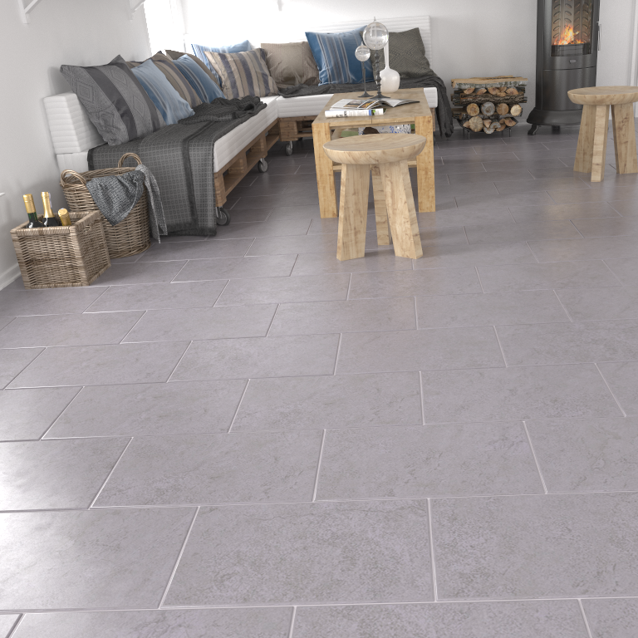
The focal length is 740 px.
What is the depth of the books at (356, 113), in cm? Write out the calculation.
Endpoints: (324, 113), (384, 112)
True size ~ 31.4 cm
Size in the image = sqrt((384 - 324)**2 + (113 - 112)**2) = 60 px
Depth = focal length * true size / size in the image = 740 * 31.4 / 60 = 387.3 cm
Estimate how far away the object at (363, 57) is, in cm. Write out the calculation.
Endpoints: (362, 43), (367, 98)
True size ~ 34.5 cm
Size in the image = sqrt((367 - 362)**2 + (98 - 43)**2) = 55 px
Depth = focal length * true size / size in the image = 740 * 34.5 / 55 = 464.2 cm
